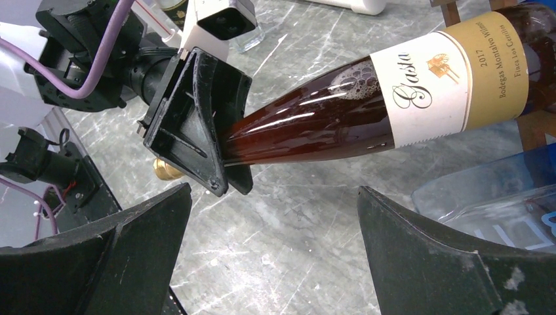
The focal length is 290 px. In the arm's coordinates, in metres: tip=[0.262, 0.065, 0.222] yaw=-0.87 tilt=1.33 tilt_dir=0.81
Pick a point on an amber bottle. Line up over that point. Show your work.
Amber bottle: pixel (340, 118)
Where the gripper would land: (353, 246)
Error right in the image ≈ 0.032 m (measured in the arm's xy plane; from this camera angle, the point appears left of the landing spot)
Error up in the image ≈ 0.062 m
Image right, in the arm's axes = (cos(yaw), sin(yaw)) = (cos(-0.87), sin(-0.87)) = (0.645, -0.764)
Image up, in the arm's axes = (-sin(yaw), cos(yaw)) = (0.764, 0.645)
Move = error right × image right + error up × image up = 0.032 × (0.645, -0.764) + 0.062 × (0.764, 0.645) = (0.068, 0.016) m
Goal = tip + move = (0.262, 0.065) + (0.068, 0.016) = (0.330, 0.081) m
Distance to move = √(0.068² + 0.016²) = 0.070 m
Already lined up (within 0.02 m)? 0.070 ≥ 0.02, so no
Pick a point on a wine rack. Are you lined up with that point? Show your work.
Wine rack: pixel (536, 124)
Where the gripper would land: (353, 246)
Error right in the image ≈ 0.168 m
Error up in the image ≈ 0.070 m
Image right, in the arm's axes = (cos(yaw), sin(yaw)) = (cos(-0.87), sin(-0.87)) = (0.645, -0.764)
Image up, in the arm's axes = (-sin(yaw), cos(yaw)) = (0.764, 0.645)
Move = error right × image right + error up × image up = 0.168 × (0.645, -0.764) + 0.070 × (0.764, 0.645) = (0.162, -0.083) m
Goal = tip + move = (0.262, 0.065) + (0.162, -0.083) = (0.424, -0.018) m
Distance to move = √(0.162² + (-0.083)²) = 0.182 m
Lined up (within 0.02 m)? 0.182 ≥ 0.02, so no
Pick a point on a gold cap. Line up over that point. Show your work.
Gold cap: pixel (166, 173)
Where the gripper would land: (353, 246)
Error right in the image ≈ -0.144 m
Error up in the image ≈ 0.056 m
Image right, in the arm's axes = (cos(yaw), sin(yaw)) = (cos(-0.87), sin(-0.87)) = (0.645, -0.764)
Image up, in the arm's axes = (-sin(yaw), cos(yaw)) = (0.764, 0.645)
Move = error right × image right + error up × image up = -0.144 × (0.645, -0.764) + 0.056 × (0.764, 0.645) = (-0.050, 0.146) m
Goal = tip + move = (0.262, 0.065) + (-0.050, 0.146) = (0.212, 0.211) m
Distance to move = √((-0.050)² + 0.146²) = 0.154 m
Already lined up (within 0.02 m)? 0.154 ≥ 0.02, so no
